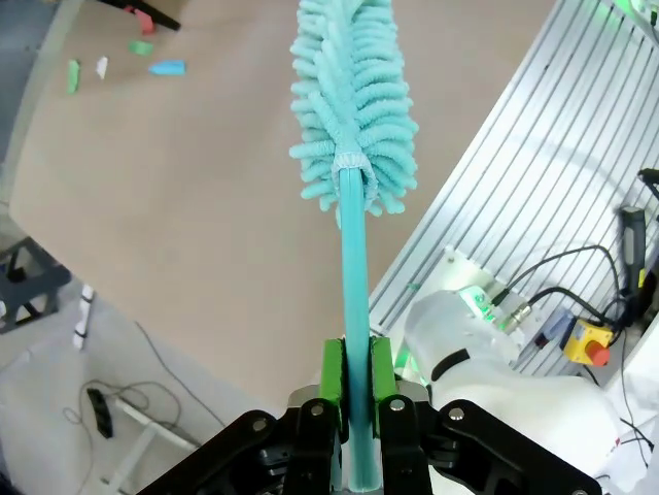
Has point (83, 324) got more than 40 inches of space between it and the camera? Yes
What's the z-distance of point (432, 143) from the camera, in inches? 16.5 inches
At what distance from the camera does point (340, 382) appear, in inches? 4.7 inches
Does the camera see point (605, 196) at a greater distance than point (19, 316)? No
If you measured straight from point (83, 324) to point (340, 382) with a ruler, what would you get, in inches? 75.0 inches
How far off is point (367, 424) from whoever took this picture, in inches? 5.1 inches
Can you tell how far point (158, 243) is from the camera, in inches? 18.7 inches
